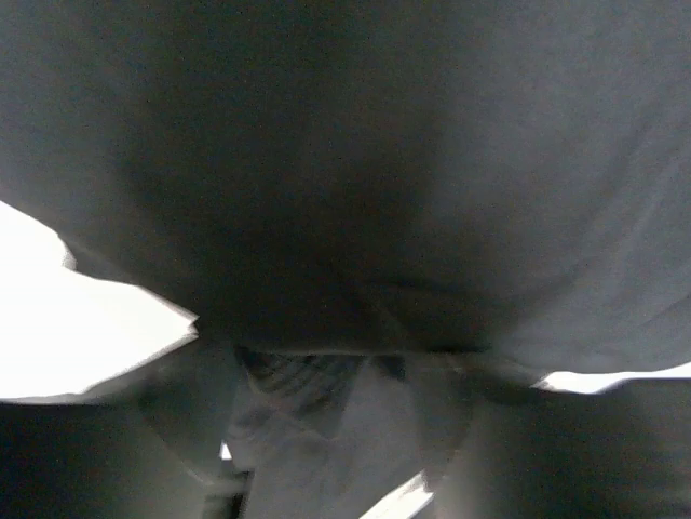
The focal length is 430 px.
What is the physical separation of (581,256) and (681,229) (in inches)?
1.35

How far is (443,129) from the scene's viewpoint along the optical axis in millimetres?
106

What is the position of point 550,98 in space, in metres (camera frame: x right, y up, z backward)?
(0.052, 0.040, -0.103)

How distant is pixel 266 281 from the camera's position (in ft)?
0.42

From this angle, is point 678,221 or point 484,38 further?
point 678,221

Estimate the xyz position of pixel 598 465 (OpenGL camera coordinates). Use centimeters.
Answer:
(2.1, -1.6, -3.4)

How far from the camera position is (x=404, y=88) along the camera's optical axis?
9.8 cm

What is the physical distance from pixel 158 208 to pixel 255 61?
0.05 meters

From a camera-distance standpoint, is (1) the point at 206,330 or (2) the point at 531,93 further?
(1) the point at 206,330

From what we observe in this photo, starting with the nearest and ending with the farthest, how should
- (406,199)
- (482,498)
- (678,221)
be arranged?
(482,498)
(406,199)
(678,221)

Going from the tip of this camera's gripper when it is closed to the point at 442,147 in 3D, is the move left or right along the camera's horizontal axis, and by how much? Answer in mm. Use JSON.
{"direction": "right", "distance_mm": 32}

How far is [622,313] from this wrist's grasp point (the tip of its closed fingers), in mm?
118

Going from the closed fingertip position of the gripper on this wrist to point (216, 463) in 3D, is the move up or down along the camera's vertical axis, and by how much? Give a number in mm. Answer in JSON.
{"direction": "down", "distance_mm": 31}

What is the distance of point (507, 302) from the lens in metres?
0.15

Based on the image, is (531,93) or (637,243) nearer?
(531,93)

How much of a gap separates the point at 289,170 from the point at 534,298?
0.316 feet

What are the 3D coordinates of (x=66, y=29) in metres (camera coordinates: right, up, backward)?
(-0.055, 0.047, -0.085)

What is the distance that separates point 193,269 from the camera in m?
0.12

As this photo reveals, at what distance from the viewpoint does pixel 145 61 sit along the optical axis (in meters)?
0.09

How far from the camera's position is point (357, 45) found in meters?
0.09

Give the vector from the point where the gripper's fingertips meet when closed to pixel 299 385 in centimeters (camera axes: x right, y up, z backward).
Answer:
(-0.9, -3.1, -1.6)

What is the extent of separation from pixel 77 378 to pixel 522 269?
14.9 cm

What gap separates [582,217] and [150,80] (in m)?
0.13

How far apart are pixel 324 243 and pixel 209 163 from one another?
0.04 meters

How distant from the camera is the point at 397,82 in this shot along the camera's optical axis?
0.10 meters

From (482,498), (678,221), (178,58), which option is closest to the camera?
(482,498)

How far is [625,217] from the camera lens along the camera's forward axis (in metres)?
0.13
